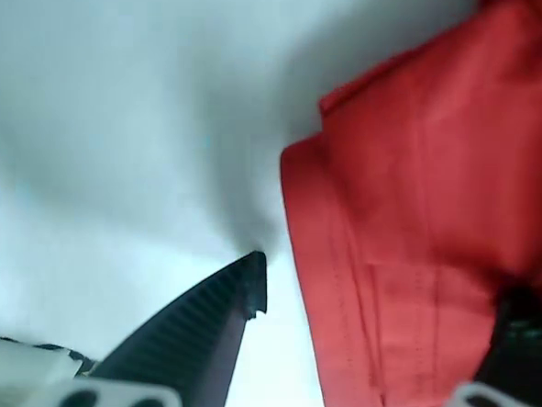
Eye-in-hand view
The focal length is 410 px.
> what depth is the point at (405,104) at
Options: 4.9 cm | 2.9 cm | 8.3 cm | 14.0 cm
8.3 cm
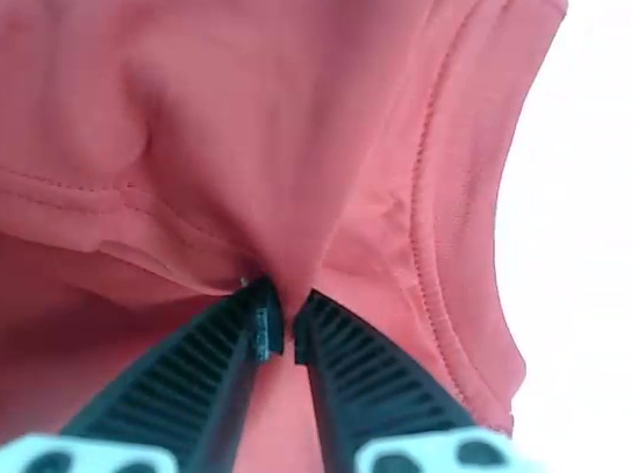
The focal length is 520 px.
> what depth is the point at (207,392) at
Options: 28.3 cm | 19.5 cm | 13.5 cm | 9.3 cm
9.3 cm
